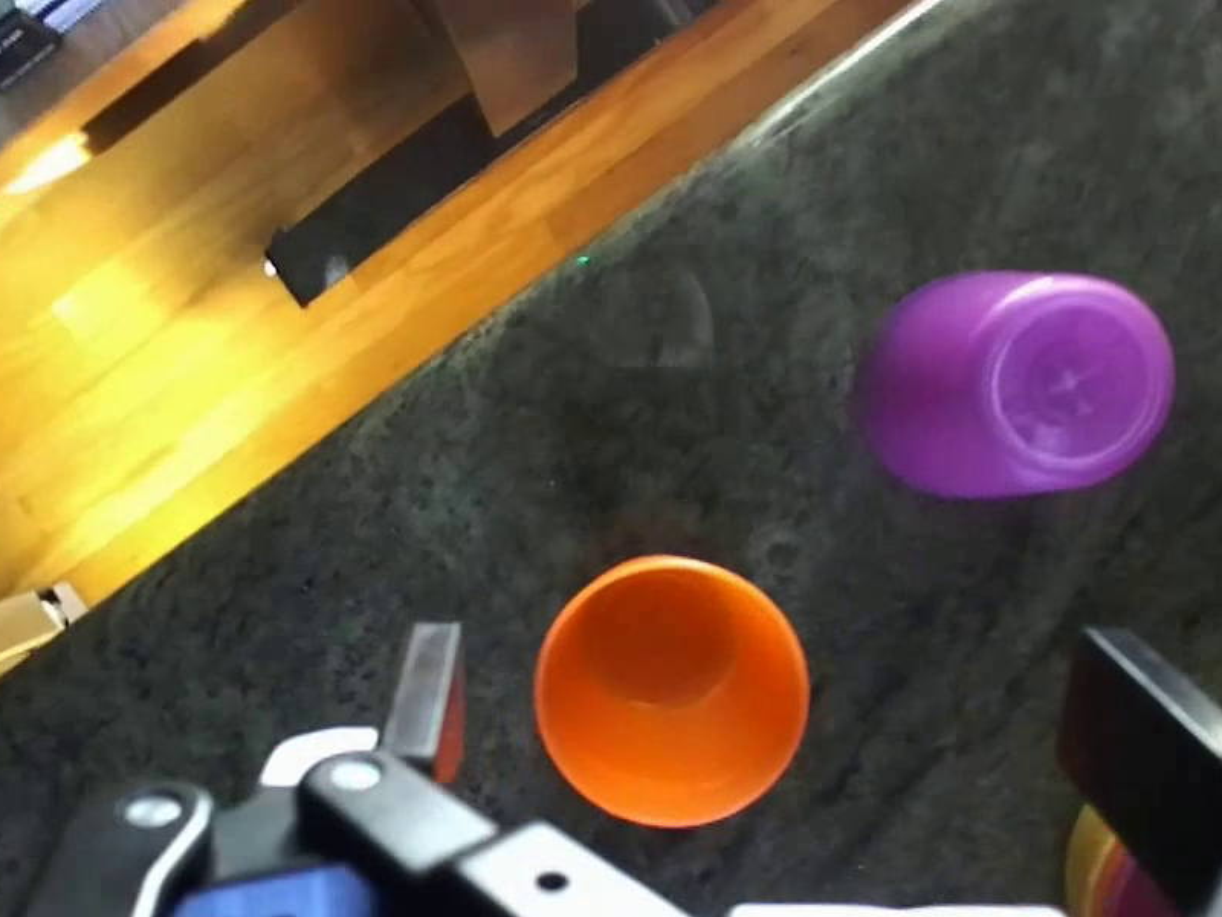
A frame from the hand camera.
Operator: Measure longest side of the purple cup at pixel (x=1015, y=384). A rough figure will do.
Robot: I'd guess 102 millimetres.
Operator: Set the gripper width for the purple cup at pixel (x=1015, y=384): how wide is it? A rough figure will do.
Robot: About 62 millimetres, judging by the image.
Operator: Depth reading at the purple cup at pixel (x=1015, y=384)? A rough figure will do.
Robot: I'd estimate 301 millimetres.
